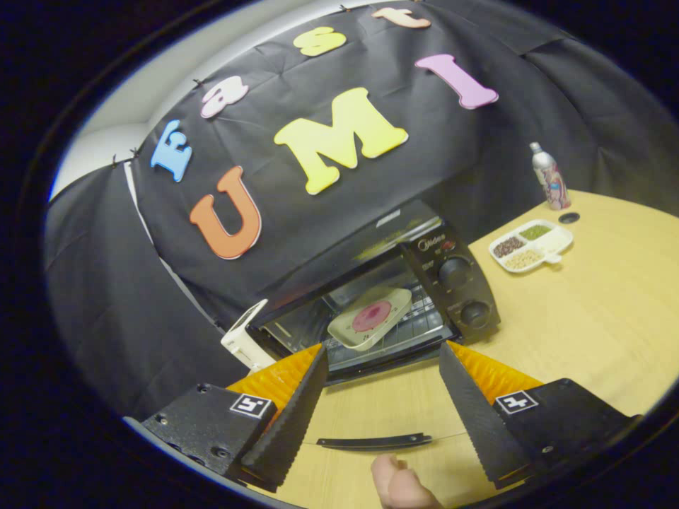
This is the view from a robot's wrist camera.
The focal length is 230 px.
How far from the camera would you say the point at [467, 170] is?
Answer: roughly 536 mm
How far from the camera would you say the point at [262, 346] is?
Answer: roughly 325 mm
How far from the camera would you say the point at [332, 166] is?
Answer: roughly 631 mm
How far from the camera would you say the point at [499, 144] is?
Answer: roughly 475 mm
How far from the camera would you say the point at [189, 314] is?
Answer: roughly 763 mm
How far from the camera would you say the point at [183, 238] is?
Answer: roughly 795 mm
